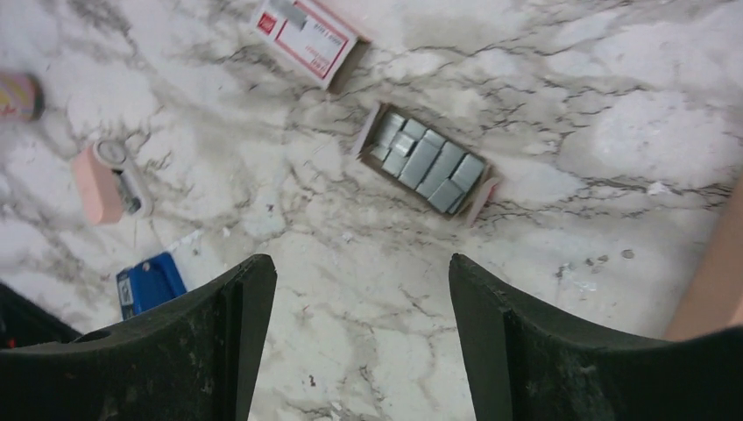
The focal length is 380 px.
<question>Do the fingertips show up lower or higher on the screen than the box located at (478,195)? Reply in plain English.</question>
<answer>In the image, the fingertips appear lower than the box located at (478,195).</answer>
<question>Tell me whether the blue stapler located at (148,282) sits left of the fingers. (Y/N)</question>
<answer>Y</answer>
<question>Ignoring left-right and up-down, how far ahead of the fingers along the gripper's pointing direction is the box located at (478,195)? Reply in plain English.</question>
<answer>2.6 inches in the pointing direction.</answer>
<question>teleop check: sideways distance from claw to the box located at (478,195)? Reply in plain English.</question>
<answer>Something like 2.6 inches to the right.</answer>
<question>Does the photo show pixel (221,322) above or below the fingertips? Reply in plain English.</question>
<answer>In the photo, pixel (221,322) is below the fingertips.</answer>
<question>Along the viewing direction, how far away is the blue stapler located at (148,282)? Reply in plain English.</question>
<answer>11.6 inches or so.</answer>
